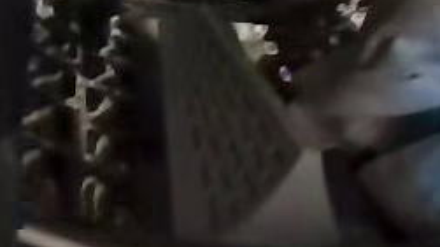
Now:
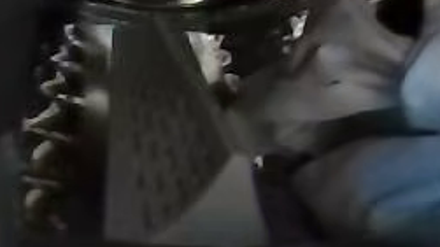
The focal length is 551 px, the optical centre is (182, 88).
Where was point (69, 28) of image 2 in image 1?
[114, 21]
